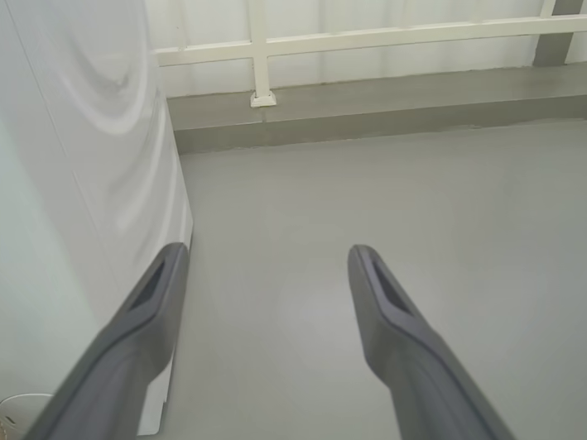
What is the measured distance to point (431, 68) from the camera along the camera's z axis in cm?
130.7

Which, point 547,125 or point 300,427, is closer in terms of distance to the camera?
point 300,427

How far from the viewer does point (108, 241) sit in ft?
1.212

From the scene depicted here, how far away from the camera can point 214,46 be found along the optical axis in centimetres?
108.2

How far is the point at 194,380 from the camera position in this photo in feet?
1.807

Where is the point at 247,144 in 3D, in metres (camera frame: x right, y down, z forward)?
(-0.130, -0.206, 1.101)

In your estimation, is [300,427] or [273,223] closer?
[300,427]

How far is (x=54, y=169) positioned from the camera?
280mm

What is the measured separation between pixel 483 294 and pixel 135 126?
57.3 cm

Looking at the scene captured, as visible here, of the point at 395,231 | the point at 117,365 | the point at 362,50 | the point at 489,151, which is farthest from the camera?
the point at 362,50

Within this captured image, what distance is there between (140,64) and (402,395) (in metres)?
0.560

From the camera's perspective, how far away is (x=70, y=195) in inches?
11.90

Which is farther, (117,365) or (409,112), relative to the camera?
(409,112)

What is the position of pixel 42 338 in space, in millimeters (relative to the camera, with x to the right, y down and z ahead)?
(-226, 107, 344)

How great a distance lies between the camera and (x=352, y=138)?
44.23 inches

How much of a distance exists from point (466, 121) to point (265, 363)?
0.880m

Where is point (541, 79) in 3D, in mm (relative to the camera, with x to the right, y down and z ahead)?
(708, -404, 1229)

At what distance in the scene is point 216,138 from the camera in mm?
1086

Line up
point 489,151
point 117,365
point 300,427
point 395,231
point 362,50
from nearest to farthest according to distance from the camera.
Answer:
point 117,365
point 300,427
point 395,231
point 489,151
point 362,50

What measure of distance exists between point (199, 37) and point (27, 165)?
0.991m

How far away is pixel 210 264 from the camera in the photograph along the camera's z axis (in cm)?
74.2

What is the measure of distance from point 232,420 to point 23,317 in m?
0.292

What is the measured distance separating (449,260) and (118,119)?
580 millimetres
